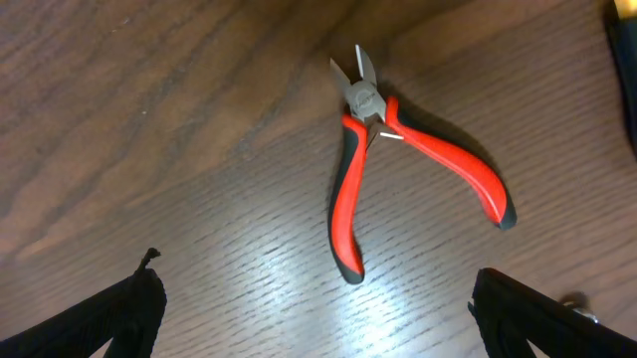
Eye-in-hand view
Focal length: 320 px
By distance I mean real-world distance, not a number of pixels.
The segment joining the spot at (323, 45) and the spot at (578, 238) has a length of 15cm.
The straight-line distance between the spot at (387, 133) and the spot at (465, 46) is 5cm.
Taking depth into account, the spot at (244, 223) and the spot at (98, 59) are 10cm apart.
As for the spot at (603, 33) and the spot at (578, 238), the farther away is the spot at (578, 238).
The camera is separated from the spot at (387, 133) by 15cm.
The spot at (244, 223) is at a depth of 16cm.
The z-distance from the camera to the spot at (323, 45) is 14cm.
